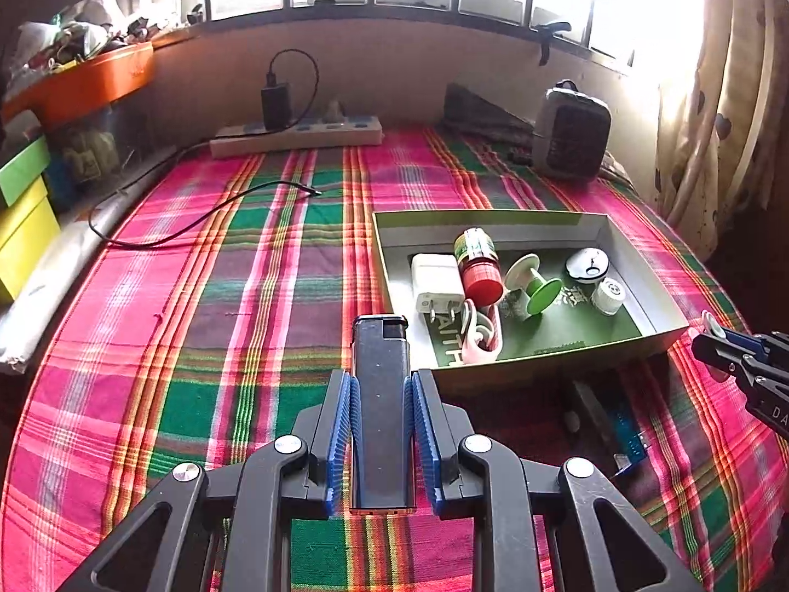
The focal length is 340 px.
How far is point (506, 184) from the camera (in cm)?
38.5
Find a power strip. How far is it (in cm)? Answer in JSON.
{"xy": [248, 139], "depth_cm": 42.7}
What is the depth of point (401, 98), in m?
0.51
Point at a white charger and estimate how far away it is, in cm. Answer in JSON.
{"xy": [437, 287], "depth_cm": 22.1}
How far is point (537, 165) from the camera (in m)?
0.42
